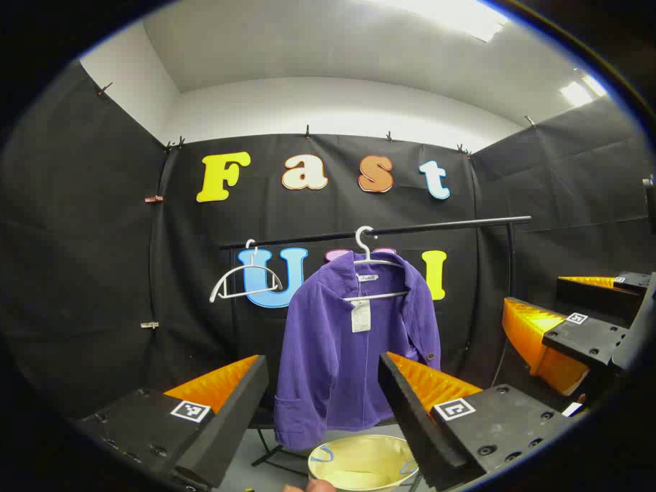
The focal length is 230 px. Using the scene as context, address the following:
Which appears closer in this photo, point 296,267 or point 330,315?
point 330,315

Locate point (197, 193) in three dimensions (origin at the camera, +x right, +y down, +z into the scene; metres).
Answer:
(-0.688, -0.323, 1.046)

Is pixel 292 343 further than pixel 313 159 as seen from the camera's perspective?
No

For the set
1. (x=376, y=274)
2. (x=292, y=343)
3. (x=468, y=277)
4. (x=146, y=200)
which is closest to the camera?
(x=292, y=343)

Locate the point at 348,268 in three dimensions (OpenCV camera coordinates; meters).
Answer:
(0.048, 0.059, 0.525)

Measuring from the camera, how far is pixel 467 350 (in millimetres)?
1081

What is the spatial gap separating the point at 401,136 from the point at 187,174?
1333 millimetres

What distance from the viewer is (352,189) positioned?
3.742 feet

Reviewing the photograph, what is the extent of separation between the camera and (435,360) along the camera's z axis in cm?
50.1

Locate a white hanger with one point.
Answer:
(361, 244)

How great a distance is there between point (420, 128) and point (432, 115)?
0.843ft

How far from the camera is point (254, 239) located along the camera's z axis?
3.457 feet

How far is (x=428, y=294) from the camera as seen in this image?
0.56 m

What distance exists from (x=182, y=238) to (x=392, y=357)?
117.7cm

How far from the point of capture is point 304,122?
4.052 ft

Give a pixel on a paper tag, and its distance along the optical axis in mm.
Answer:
(361, 315), 567 mm

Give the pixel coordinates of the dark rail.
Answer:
(436, 226)

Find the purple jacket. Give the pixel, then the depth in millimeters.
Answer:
(340, 345), 524 millimeters

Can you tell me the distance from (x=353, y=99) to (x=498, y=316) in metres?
1.90

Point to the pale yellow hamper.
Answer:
[361, 464]

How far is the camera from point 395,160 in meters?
1.19

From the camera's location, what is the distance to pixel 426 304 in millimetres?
551
